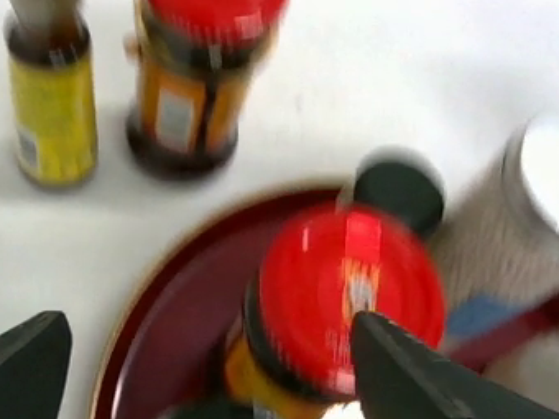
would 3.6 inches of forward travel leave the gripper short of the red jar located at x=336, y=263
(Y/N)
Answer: N
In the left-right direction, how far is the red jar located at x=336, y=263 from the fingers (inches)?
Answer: 1.6 inches right, approximately.
